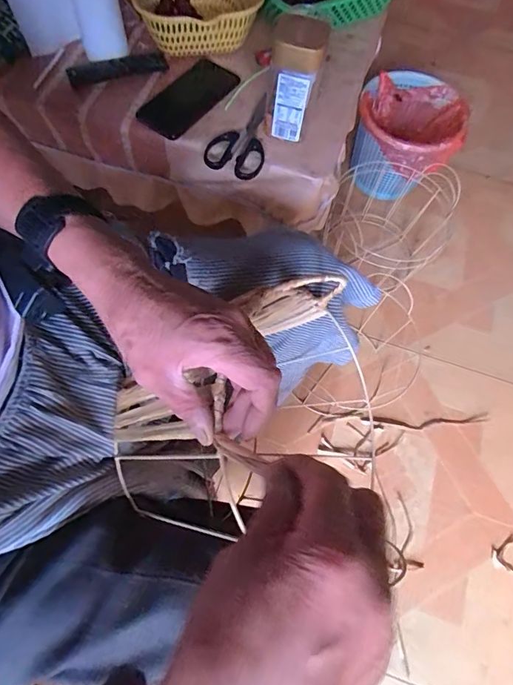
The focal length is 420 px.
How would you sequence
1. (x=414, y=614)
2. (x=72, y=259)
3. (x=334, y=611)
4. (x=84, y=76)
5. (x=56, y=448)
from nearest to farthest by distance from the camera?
(x=334, y=611) < (x=72, y=259) < (x=56, y=448) < (x=84, y=76) < (x=414, y=614)

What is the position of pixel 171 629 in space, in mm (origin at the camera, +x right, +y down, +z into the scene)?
(-66, 219, 339)

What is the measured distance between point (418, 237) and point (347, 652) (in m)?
1.051

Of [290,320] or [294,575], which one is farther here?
[290,320]

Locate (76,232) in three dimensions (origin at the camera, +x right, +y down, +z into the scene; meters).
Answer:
(-0.131, -0.080, 0.301)

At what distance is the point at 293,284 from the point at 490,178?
1.067 metres

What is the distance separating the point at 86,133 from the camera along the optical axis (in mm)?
615

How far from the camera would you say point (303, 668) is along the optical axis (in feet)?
0.541

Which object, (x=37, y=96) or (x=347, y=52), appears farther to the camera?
(x=347, y=52)

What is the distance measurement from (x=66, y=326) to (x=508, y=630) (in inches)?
34.76

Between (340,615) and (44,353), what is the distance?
0.319 metres

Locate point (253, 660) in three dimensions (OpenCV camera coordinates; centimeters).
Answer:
(-0.1, 11.6, 16.4)

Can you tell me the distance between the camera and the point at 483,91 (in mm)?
1228

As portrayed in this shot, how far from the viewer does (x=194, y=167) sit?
0.614m

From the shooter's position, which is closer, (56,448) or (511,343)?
(56,448)

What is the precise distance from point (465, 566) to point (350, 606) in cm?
78.7

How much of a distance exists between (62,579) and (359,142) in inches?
37.92

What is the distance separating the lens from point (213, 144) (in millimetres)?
585

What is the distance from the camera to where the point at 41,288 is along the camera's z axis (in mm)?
316

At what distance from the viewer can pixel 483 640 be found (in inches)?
29.96

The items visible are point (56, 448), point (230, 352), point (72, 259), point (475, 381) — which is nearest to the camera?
point (230, 352)

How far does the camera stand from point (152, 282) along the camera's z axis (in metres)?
0.294

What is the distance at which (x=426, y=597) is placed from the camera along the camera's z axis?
787 mm
